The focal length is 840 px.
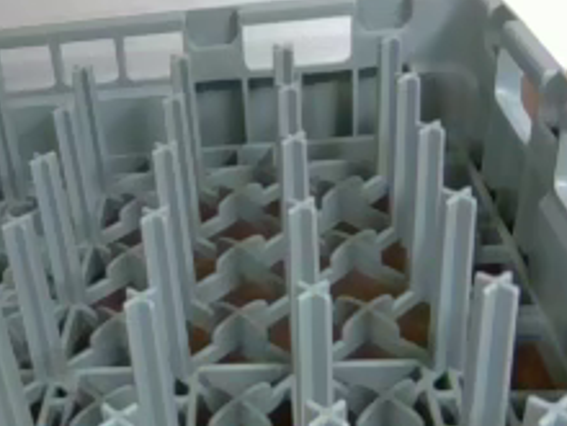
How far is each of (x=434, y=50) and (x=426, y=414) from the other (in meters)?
0.242

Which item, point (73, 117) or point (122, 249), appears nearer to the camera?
point (122, 249)

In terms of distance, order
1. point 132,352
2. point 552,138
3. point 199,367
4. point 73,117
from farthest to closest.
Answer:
point 73,117 → point 552,138 → point 199,367 → point 132,352

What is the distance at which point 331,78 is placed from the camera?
508 mm

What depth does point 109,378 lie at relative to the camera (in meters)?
0.343

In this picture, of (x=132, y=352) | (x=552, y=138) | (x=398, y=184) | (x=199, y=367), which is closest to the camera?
(x=132, y=352)

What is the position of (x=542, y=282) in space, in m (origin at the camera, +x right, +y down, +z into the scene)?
(0.104, 0.029, 0.375)

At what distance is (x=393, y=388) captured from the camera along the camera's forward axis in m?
0.331

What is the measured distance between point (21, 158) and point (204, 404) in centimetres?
25.4

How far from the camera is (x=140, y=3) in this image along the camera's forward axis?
0.586 m

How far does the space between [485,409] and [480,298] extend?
0.047 meters

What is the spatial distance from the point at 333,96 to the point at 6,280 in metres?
0.224

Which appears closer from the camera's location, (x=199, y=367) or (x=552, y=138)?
(x=199, y=367)

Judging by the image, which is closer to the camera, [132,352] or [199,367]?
[132,352]

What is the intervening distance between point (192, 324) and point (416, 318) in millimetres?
98

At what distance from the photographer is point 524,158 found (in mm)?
403

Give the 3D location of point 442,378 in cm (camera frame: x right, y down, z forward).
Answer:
(5.9, 6.4, 34.1)

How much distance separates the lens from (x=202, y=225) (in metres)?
0.449

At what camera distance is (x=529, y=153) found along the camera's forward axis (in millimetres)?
399

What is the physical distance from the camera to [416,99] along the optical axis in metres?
0.432

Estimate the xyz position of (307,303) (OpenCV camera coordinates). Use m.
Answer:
(0.006, 0.027, 0.260)

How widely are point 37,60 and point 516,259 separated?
299mm

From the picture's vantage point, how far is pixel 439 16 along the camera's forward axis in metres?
0.491
